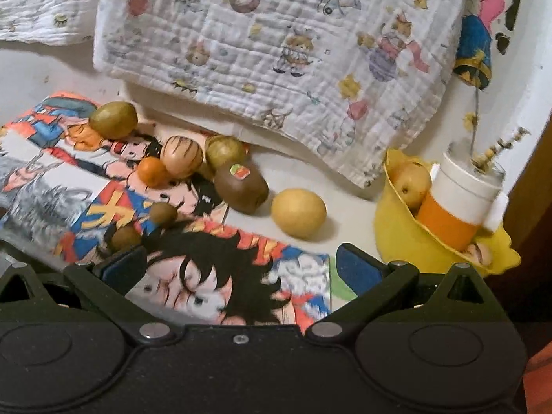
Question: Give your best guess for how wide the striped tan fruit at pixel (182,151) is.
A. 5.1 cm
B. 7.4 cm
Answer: A.

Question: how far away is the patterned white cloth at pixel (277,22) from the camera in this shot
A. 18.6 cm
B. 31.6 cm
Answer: B.

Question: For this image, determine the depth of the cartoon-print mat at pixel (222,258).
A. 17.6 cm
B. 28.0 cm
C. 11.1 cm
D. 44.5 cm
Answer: B.

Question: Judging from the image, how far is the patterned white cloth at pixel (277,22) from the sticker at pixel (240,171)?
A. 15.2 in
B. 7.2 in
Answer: B.

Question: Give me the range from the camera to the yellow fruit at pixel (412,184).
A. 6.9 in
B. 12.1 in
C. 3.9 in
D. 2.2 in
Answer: B.

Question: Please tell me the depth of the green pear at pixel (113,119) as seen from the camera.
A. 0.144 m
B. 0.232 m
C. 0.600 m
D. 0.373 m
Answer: D.

